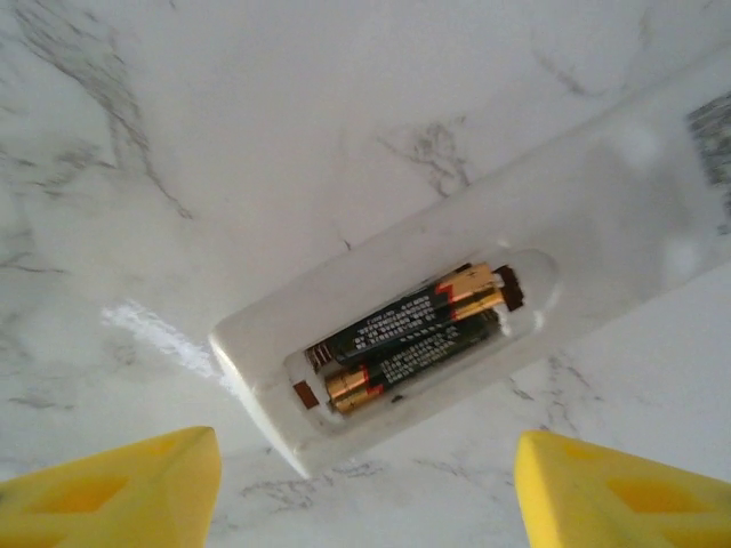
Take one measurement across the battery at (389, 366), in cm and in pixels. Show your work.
Physical size ≈ 4.5 cm
Endpoints: (330, 399), (492, 311)
Apparent size = √((492 − 330)² + (399 − 311)²) = 184 px
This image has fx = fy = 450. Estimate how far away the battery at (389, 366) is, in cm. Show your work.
Distance from the camera = focal length × physical size / apparent size = 450 × 4.5 / 184 = 11.0 cm
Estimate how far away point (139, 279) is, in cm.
12.2
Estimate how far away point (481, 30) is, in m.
0.113
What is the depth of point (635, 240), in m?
0.108
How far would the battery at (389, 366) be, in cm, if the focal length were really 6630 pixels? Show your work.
Distance from the camera = focal length × physical size / apparent size = 6630 × 4.5 / 184 = 162.1 cm
